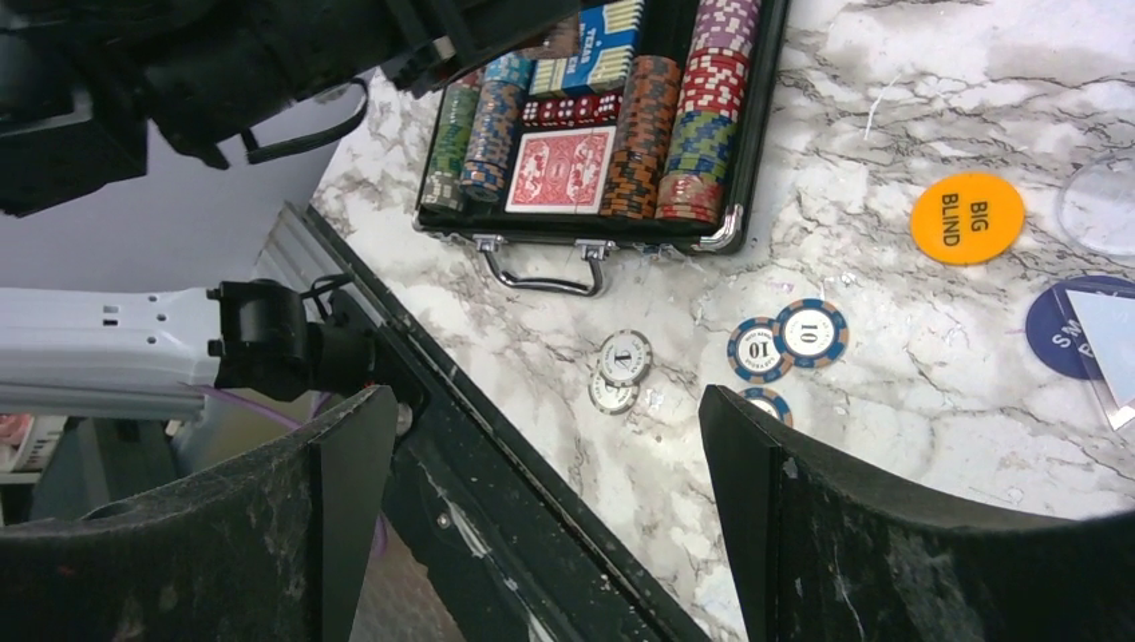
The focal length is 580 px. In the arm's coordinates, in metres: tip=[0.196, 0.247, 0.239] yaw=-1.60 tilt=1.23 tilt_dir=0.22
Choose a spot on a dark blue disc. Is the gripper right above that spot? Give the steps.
Dark blue disc: pixel (1071, 329)
Going straight down, the gripper lands at: (794, 446)
Error right in the picture ≈ 0.130 m
Error up in the picture ≈ 0.045 m
Picture right, in the arm's axes = (cos(yaw), sin(yaw)) = (cos(-1.60), sin(-1.60)) = (-0.029, -1.000)
Picture up, in the arm's axes = (-sin(yaw), cos(yaw)) = (1.000, -0.029)
Move = error right · picture right + error up · picture up = 0.130 · (-0.029, -1.000) + 0.045 · (1.000, -0.029) = (0.041, -0.131) m
New position = tip + move = (0.196, 0.247) + (0.041, -0.131) = (0.237, 0.116) m
Length of the move = √(0.041² + (-0.131)²) = 0.137 m
Lined up (within 0.02 m)? 0.137 ≥ 0.02, so no
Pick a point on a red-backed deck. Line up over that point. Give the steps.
Red-backed deck: pixel (560, 170)
Going straight down, the gripper lands at: (794, 446)
Error right in the picture ≈ -0.139 m
Error up in the picture ≈ 0.207 m
Picture right, in the arm's axes = (cos(yaw), sin(yaw)) = (cos(-1.60), sin(-1.60)) = (-0.029, -1.000)
Picture up, in the arm's axes = (-sin(yaw), cos(yaw)) = (1.000, -0.029)
Move = error right · picture right + error up · picture up = -0.139 · (-0.029, -1.000) + 0.207 · (1.000, -0.029) = (0.211, 0.133) m
New position = tip + move = (0.196, 0.247) + (0.211, 0.133) = (0.407, 0.380) m
Length of the move = √(0.211² + 0.133²) = 0.249 m
Lined up already (within 0.02 m)? 0.249 ≥ 0.02, so no
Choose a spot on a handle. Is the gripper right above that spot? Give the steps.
Handle: pixel (544, 277)
Going straight down, the gripper lands at: (794, 446)
Error right in the picture ≈ -0.174 m
Error up in the picture ≈ 0.138 m
Picture right, in the arm's axes = (cos(yaw), sin(yaw)) = (cos(-1.60), sin(-1.60)) = (-0.029, -1.000)
Picture up, in the arm's axes = (-sin(yaw), cos(yaw)) = (1.000, -0.029)
Move = error right · picture right + error up · picture up = -0.174 · (-0.029, -1.000) + 0.138 · (1.000, -0.029) = (0.143, 0.170) m
New position = tip + move = (0.196, 0.247) + (0.143, 0.170) = (0.339, 0.417) m
Length of the move = √(0.143² + 0.170²) = 0.222 m
Lined up (within 0.02 m)? 0.222 ≥ 0.02, so no
